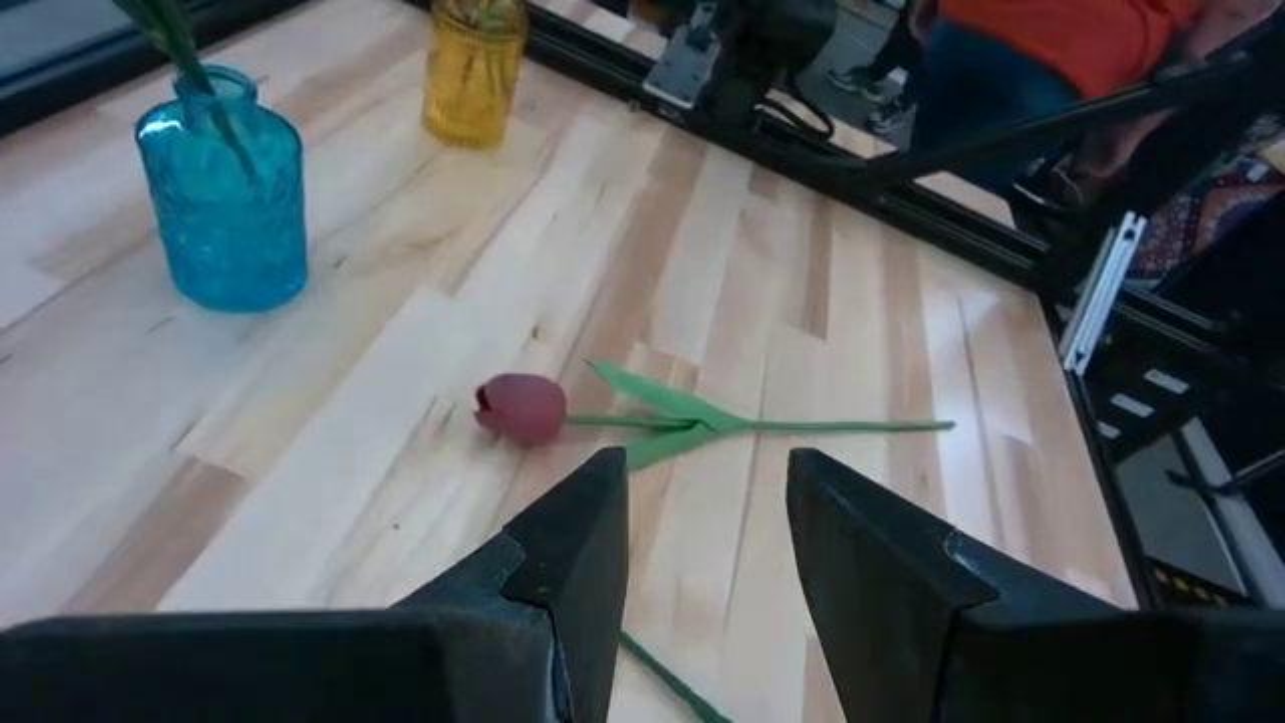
The dark red tulip width? -> The dark red tulip has a width of 44 mm.
How far back from the lens is the dark red tulip? -> The distance between the lens and the dark red tulip is 319 mm.
